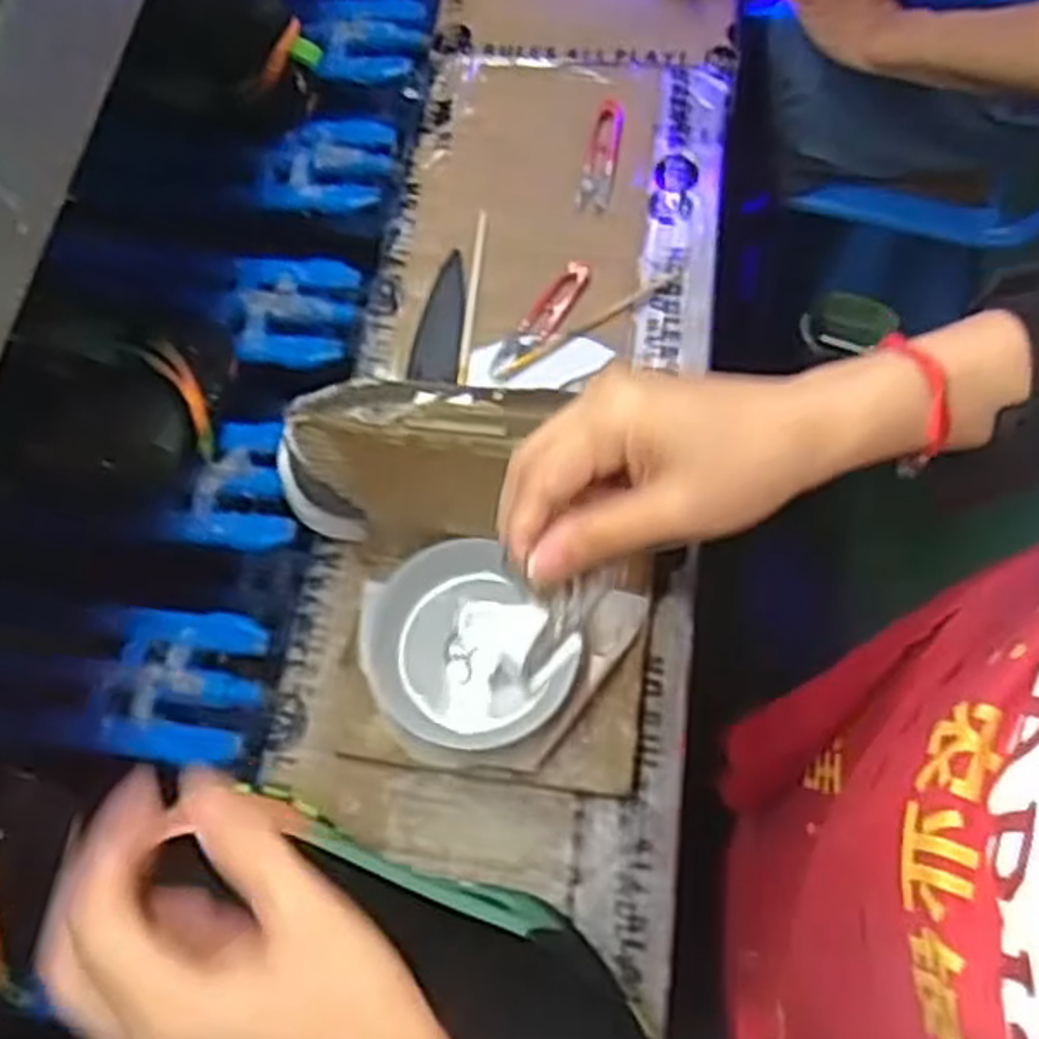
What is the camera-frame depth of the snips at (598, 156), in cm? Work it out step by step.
Opposite edges: (614, 99), (589, 212)
Real size across the view ≈ 8.5 cm
Size in the image = sqrt((614 - 589)^2 + (212 - 99)^2) = 116 px
Focal length ≈ 1040 px
Depth = focal length * real size / size in the image = 1040 * 8.5 / 116 = 76.2 cm
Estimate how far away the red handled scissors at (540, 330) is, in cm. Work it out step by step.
Opposite edges: (590, 268), (494, 384)
Real size across the view ≈ 10.2 cm
Size in the image = sqrt((590 - 494)^2 + (384 - 268)^2) = 151 px
Depth = focal length * real size / size in the image = 1040 * 10.2 / 151 = 70.3 cm
